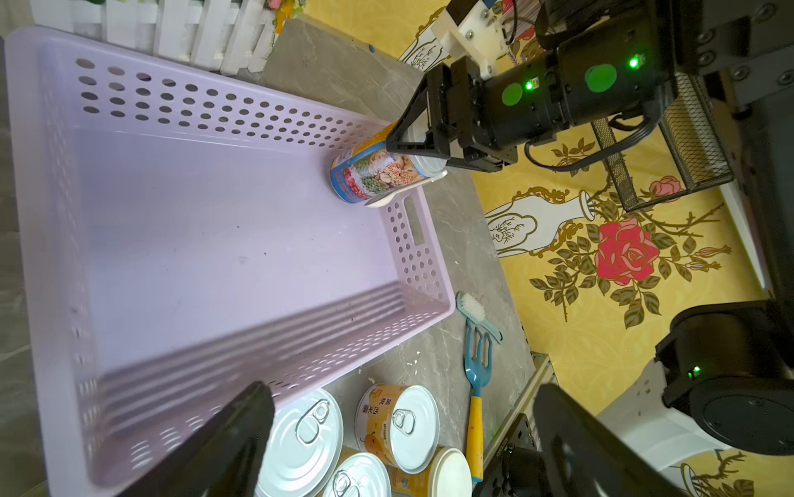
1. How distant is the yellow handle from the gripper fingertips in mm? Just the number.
420
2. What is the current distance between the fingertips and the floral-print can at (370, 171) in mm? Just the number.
260
